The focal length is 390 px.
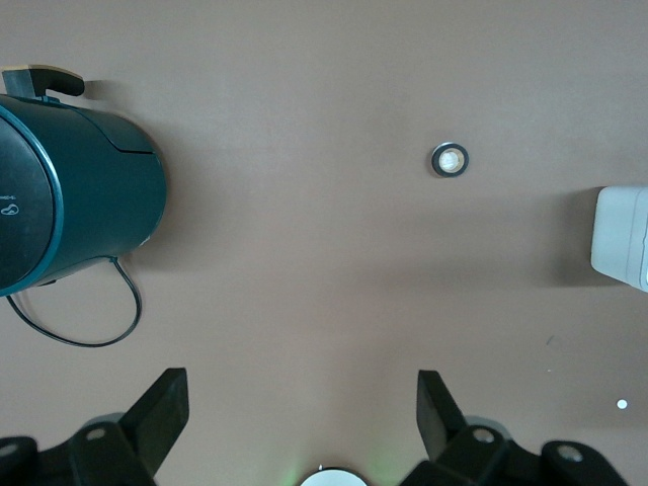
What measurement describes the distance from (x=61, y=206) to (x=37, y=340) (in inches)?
17.33

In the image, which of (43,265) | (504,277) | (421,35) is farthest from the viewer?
(504,277)

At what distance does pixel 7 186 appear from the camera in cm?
38.1

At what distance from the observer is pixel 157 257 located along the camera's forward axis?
658mm

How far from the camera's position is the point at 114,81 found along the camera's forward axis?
60.4 cm

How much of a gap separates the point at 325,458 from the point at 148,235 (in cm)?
51.2

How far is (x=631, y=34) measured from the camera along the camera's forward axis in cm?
58.4

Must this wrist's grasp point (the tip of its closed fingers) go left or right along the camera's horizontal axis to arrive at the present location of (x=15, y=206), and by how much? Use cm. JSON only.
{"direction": "left", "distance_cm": 29.8}

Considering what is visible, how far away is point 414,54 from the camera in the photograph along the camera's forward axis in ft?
1.942

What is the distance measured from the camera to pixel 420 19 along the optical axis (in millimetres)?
582

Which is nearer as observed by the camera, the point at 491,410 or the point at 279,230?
the point at 279,230

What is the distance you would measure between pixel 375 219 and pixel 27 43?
0.598 m

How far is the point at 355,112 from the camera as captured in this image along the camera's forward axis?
609 mm

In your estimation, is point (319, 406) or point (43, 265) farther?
point (319, 406)

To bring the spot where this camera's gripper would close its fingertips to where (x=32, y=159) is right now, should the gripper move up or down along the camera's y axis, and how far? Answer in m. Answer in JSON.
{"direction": "up", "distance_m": 0.148}

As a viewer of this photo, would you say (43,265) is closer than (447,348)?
Yes

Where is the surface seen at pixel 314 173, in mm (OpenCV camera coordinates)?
(-20, -118, 628)

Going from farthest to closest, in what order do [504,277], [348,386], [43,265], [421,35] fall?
[348,386], [504,277], [421,35], [43,265]

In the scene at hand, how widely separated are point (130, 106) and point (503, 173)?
60.1 cm

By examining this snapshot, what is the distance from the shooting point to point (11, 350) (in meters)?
0.695

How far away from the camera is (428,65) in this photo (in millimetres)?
595

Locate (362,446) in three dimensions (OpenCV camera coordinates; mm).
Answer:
(66, 369, 725)

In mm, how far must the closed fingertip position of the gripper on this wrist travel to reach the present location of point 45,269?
373

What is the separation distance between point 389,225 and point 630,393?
53.5 cm

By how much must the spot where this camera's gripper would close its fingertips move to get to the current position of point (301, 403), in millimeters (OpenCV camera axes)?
(-37, 221, 545)

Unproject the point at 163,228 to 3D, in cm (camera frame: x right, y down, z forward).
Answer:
(-27.1, -3.2, 64.8)

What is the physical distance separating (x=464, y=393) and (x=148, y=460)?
67.7cm
